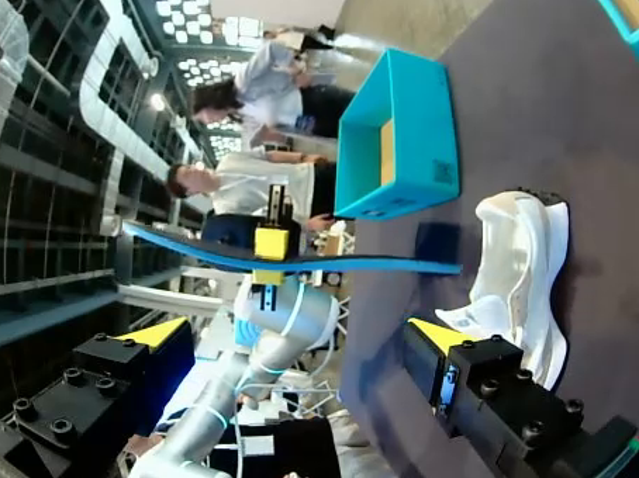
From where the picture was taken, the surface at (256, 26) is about 5207 mm away.
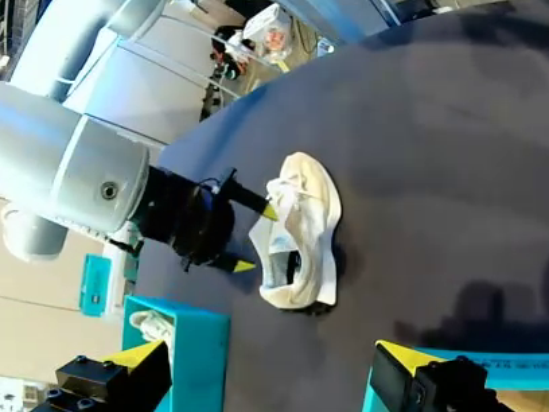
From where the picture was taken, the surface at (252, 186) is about 685 mm away.
